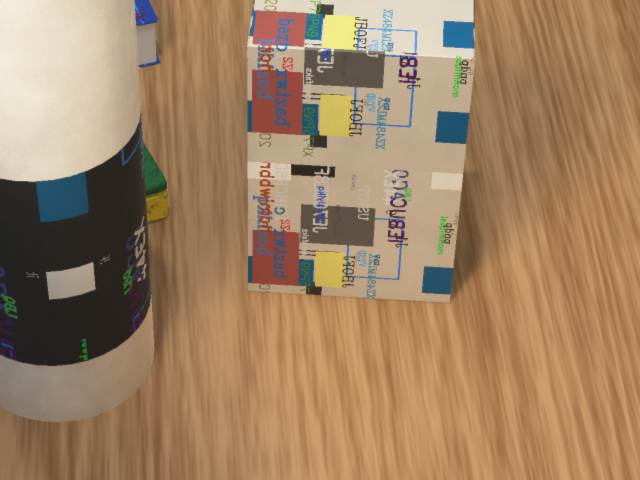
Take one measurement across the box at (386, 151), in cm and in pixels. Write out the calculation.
True span ≈ 10.1 cm
Edges: (248, 151), (464, 151)
Apparent span = 464 − 248 = 216 px
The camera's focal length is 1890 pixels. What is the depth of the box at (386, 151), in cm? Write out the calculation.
Distance = focal length × true span ÷ apparent span = 1890 × 10.1 ÷ 216 = 88.4 cm
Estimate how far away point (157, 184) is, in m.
0.973
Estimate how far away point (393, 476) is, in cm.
87.4
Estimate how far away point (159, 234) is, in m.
0.984
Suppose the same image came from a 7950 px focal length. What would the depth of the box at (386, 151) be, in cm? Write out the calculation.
Distance = focal length × true span ÷ apparent span = 7950 × 10.1 ÷ 216 = 371.7 cm
